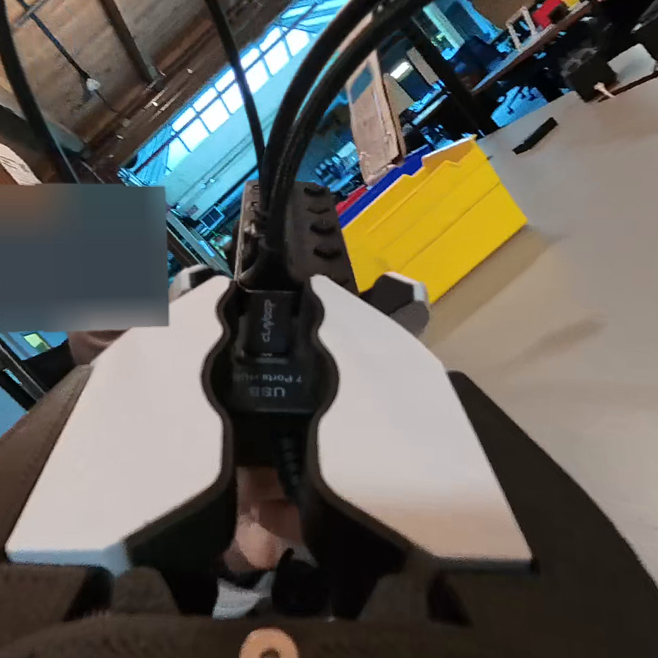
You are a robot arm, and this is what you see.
The depth of point (x=201, y=280) is 0.154 meters.
Point (x=615, y=294) sits 0.332 meters from the camera.
Of point (x=610, y=337) and point (x=117, y=492), the lower depth value goes to point (x=117, y=492).
The range from the camera to point (x=25, y=14) is 3.115 meters.
Taking point (x=164, y=402) as the reference, point (x=239, y=351) is farther away by 0.044 meters.
